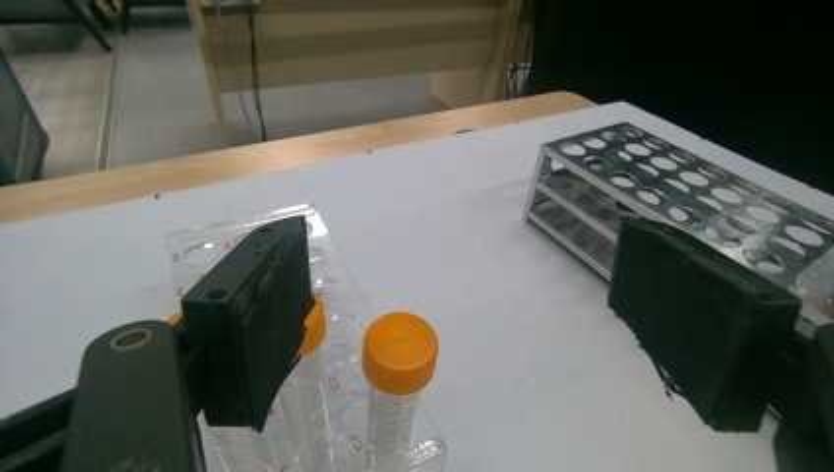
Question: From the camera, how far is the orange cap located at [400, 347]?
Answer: The range from the camera to the orange cap located at [400, 347] is 116 millimeters.

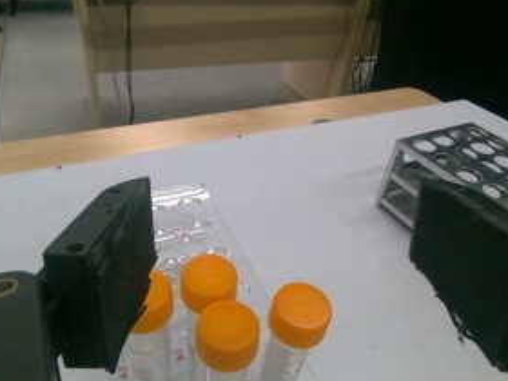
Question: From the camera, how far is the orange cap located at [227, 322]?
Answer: The range from the camera to the orange cap located at [227, 322] is 129 millimeters.

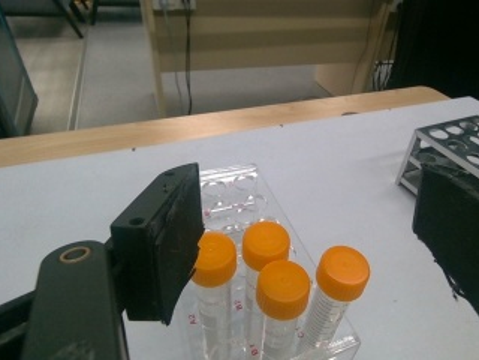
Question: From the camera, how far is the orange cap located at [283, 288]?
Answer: The range from the camera to the orange cap located at [283, 288] is 123 millimeters.

